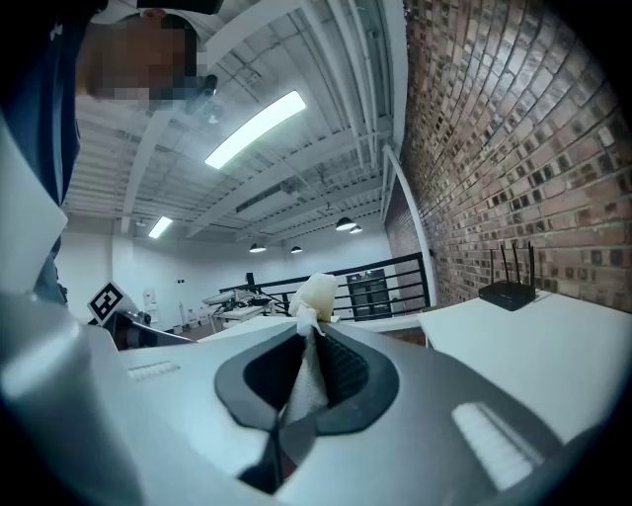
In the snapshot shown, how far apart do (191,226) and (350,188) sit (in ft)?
14.646

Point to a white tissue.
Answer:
(314,294)

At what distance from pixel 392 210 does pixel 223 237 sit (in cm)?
539.6

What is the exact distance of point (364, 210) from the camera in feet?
15.894

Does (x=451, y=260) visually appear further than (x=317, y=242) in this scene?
No

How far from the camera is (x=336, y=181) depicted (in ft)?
10.691

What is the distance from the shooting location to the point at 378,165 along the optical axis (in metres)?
2.658

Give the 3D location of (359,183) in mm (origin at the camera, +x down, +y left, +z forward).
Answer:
(-1645, -1213, 3552)

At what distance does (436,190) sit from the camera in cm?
113.6

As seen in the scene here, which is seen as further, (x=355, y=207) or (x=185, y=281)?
(x=355, y=207)

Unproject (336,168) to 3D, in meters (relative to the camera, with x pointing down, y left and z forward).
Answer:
(-1.580, -0.477, 2.762)

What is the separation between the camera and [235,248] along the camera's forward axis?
5115 millimetres

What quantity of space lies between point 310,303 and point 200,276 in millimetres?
5066

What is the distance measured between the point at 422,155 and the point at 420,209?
30.04 inches

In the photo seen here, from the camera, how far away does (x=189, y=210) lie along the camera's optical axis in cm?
289.4

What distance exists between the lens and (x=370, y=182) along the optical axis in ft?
11.332

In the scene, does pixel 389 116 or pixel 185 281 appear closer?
pixel 389 116

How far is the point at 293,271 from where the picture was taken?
562.8 cm
